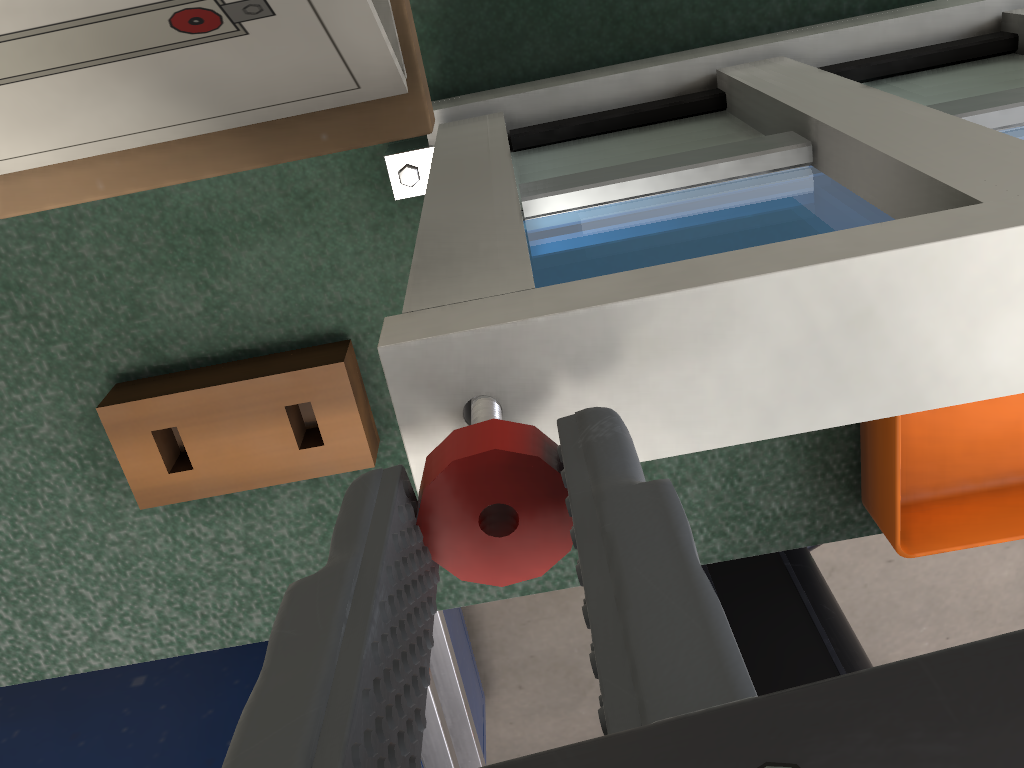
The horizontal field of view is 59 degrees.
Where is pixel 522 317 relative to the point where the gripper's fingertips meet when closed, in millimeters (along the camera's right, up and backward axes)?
(5, 31, -18)

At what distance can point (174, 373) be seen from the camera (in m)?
0.463

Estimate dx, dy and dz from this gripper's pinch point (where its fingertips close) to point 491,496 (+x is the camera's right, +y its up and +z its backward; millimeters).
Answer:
(-1, 0, 10)

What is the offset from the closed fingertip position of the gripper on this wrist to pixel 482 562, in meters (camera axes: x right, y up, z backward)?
(-0.002, -0.012, 0.004)

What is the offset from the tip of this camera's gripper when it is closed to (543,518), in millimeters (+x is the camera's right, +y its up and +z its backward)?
(8, -4, 7)

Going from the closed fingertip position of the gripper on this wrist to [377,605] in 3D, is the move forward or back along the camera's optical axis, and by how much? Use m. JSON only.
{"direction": "back", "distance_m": 0.039}

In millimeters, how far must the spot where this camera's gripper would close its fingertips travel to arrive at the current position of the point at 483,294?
50

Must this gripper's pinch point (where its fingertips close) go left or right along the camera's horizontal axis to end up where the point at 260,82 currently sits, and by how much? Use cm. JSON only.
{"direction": "left", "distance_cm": 4.6}

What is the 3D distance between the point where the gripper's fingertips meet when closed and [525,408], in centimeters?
2.9

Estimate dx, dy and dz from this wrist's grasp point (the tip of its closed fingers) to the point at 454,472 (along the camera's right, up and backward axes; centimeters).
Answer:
(-0.6, 0.4, 1.2)

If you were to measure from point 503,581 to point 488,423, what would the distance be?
27 mm

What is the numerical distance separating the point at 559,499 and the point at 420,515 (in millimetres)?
23

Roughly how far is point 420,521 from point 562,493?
0.077 ft

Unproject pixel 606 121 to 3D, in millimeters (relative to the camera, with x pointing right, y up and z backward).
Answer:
(39, 109, -377)

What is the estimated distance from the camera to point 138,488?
46.1 cm

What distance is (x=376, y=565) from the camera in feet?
0.406

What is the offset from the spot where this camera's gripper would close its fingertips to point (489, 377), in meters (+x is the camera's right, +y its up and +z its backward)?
(-0.002, 0.019, -0.022)

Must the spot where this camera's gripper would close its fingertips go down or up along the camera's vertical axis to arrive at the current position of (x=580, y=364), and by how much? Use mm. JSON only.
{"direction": "up", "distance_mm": 22}

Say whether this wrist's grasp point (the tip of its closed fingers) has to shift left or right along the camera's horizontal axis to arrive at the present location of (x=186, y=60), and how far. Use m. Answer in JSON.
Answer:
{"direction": "left", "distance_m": 0.056}

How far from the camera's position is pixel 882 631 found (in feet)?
5.257
